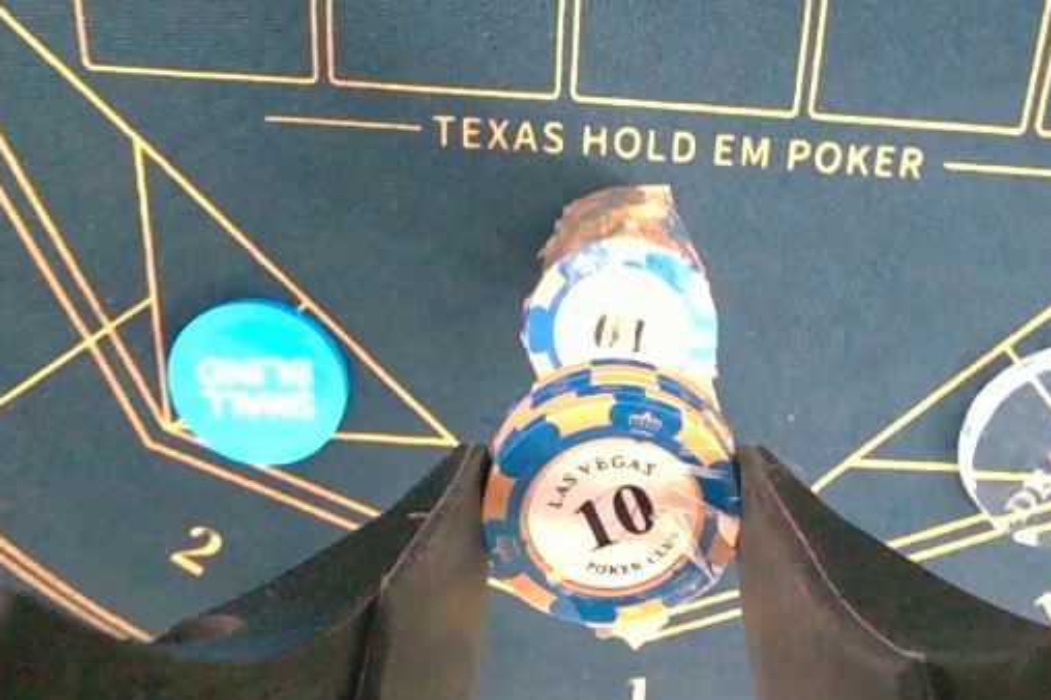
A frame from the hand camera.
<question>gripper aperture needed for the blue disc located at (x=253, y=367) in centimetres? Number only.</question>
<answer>5.1</answer>
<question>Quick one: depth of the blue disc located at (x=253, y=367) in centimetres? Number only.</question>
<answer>25.1</answer>
